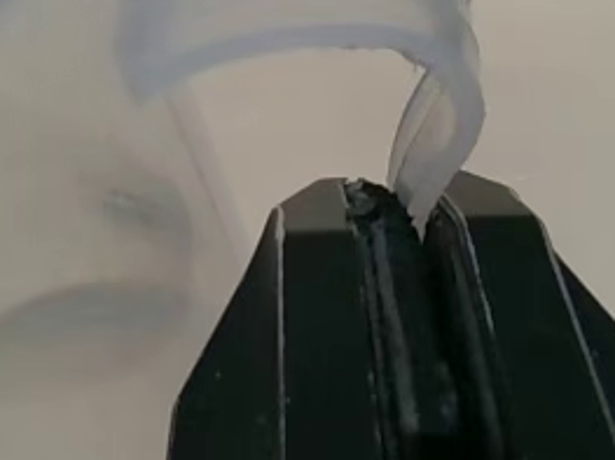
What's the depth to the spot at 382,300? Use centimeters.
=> 6.7
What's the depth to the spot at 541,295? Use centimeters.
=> 6.5
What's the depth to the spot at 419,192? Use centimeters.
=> 7.7
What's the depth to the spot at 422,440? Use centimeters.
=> 5.8
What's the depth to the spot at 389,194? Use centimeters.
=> 7.7
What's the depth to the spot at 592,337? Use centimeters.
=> 6.3
